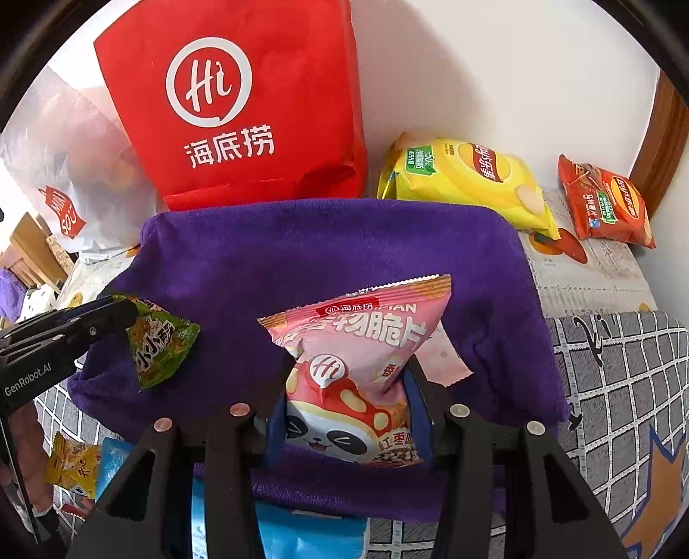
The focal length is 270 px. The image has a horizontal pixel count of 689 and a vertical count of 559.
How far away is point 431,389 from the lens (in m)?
0.083

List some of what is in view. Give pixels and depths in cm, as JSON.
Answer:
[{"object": "pink snack packet", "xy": [358, 366], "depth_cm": 9.1}]

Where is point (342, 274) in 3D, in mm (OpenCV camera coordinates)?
(-6, -13, 198)

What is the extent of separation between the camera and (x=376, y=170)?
287 mm

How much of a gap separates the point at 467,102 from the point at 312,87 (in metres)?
0.193

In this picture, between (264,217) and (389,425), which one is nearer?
(389,425)

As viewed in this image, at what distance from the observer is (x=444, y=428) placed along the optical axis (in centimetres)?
6.7

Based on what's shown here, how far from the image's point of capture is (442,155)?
220 mm

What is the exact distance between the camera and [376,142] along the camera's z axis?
0.917 ft

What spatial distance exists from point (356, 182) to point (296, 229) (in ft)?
0.215

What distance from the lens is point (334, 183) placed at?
21.2 cm

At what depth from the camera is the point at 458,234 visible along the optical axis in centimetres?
19.1

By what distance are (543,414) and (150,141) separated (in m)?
0.370

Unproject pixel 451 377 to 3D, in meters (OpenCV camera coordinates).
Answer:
(0.057, 0.048, 0.137)

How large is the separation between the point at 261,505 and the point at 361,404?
7.0cm

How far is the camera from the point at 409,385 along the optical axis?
0.297 ft

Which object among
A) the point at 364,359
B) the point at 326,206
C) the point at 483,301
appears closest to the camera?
the point at 364,359

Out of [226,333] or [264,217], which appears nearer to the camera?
[226,333]
